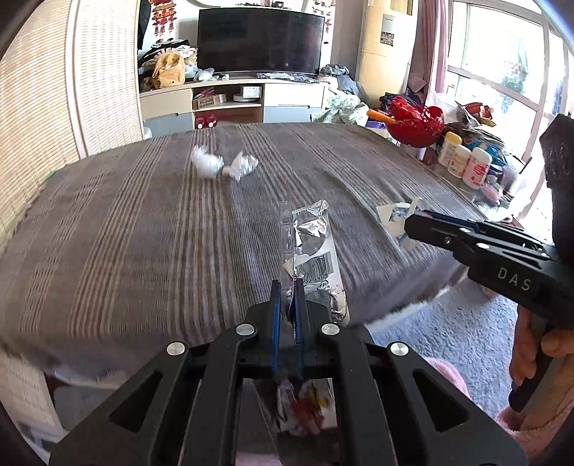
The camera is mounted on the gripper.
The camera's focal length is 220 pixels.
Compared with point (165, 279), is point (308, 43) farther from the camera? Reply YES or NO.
YES

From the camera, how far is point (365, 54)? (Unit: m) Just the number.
1.397

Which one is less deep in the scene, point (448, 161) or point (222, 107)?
point (448, 161)

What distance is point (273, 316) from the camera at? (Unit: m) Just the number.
0.087

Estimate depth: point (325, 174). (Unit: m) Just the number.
0.349

